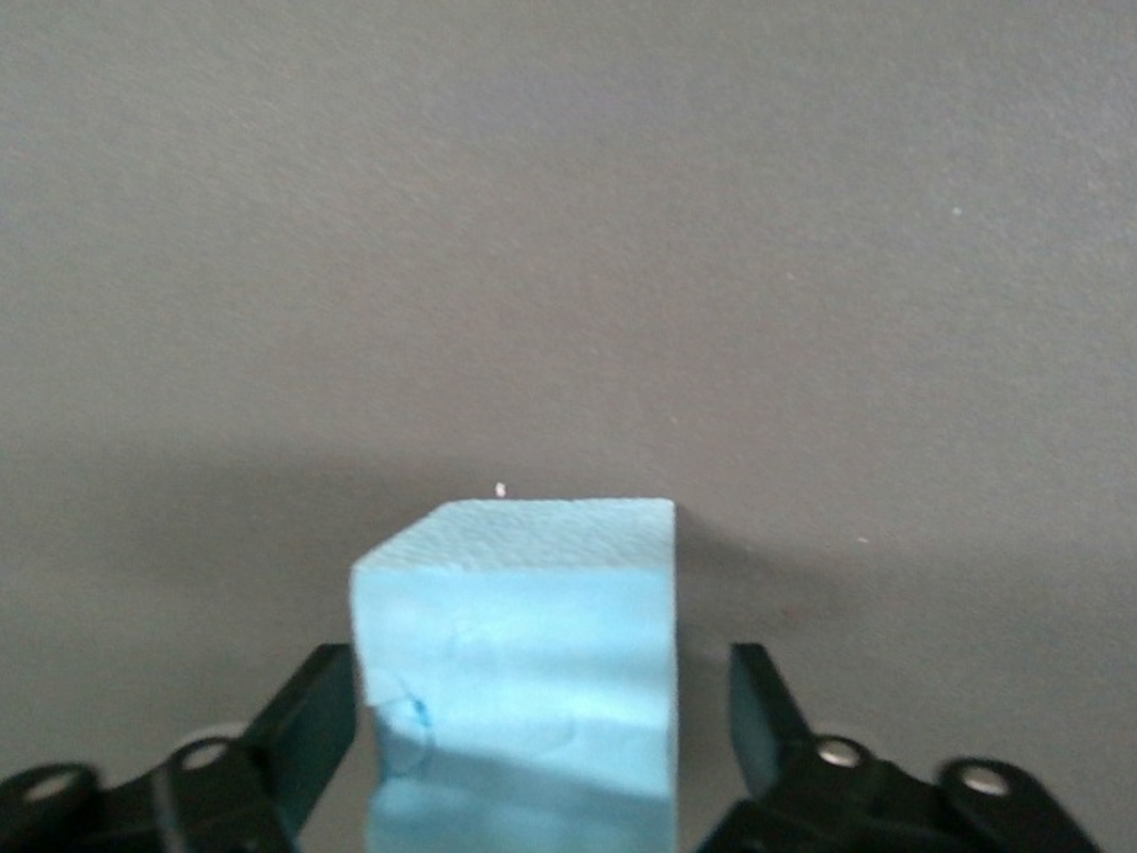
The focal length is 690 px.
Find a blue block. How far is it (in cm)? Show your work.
Position in the image: (516, 621)
Opposite edges: (363, 676), (675, 676)
Apparent span = 675 − 363 = 312 px
True span ≈ 5.6 cm
Distance from the camera = focal length × true span ÷ apparent span = 690 × 5.6 ÷ 312 = 12.4 cm
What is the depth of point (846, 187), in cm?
16.5
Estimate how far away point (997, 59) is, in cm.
15.8
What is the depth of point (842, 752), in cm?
10.5
